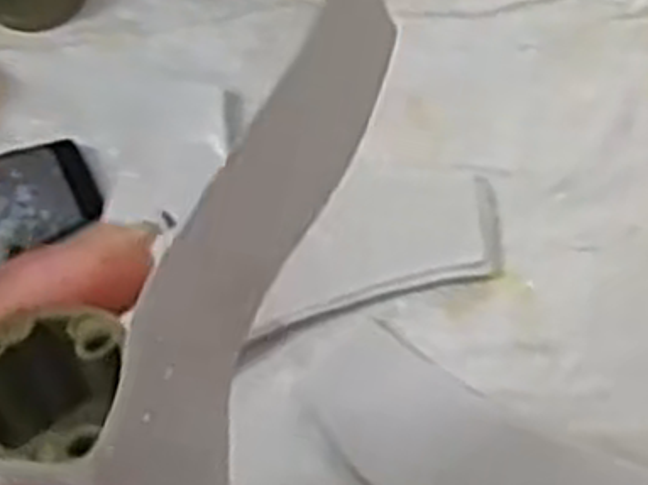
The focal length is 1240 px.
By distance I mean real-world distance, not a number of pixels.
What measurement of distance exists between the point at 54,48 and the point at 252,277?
23.7 cm

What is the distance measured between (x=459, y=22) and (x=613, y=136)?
0.07 m

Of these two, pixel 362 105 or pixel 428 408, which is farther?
pixel 428 408

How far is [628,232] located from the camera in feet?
1.36

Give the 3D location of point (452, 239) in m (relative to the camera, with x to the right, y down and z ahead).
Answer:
(0.043, -0.001, 0.418)

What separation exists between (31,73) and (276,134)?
0.23 meters

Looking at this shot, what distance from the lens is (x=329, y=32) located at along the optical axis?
254mm

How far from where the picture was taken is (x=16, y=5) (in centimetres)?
46.0

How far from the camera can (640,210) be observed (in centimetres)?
41.8

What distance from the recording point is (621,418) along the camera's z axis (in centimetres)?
39.5

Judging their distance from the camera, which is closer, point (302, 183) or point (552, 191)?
point (302, 183)

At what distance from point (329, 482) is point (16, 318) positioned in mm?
189

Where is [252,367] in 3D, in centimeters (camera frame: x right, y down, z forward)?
(-2.3, 4.0, 40.9)

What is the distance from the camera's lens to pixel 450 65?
1.434 ft

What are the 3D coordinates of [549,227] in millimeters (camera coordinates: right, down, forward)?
(76, -5, 419)

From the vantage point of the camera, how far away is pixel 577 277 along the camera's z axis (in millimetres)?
411

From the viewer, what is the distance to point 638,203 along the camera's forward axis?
418 millimetres

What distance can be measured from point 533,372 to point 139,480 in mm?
218

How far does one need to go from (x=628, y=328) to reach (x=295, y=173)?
0.613ft

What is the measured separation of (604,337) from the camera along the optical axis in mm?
404
